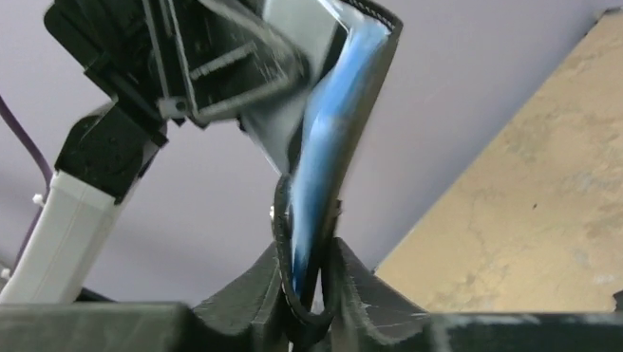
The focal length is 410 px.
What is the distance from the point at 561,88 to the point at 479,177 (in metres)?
0.206

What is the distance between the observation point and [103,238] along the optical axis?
1.163ft

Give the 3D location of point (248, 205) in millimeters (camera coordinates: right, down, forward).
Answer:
(-108, 50, 707)

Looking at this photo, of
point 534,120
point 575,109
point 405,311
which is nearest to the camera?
point 405,311

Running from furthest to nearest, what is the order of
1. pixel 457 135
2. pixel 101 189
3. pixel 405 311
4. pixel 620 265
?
1. pixel 457 135
2. pixel 620 265
3. pixel 101 189
4. pixel 405 311

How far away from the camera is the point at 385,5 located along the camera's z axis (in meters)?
0.692

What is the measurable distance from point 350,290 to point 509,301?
473 mm

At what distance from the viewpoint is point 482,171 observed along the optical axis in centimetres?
69.6

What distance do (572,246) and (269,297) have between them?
1.650ft

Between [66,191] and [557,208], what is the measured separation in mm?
551

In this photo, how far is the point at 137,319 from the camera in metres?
0.033

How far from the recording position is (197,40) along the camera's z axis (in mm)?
218

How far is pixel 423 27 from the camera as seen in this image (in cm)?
71.6

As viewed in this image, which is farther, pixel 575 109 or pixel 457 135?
pixel 457 135

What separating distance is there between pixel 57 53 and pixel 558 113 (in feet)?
2.506

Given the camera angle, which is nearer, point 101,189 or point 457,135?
point 101,189

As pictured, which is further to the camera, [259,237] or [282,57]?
[259,237]

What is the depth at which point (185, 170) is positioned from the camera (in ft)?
2.195

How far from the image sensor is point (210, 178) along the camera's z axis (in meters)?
0.681

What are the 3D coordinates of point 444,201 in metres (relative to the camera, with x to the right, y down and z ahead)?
(0.233, 0.045, 0.716)

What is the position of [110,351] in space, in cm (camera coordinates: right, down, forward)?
(-1.5, 1.3, 3.1)

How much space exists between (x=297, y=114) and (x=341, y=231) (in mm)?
595

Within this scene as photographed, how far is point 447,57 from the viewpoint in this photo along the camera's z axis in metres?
0.739
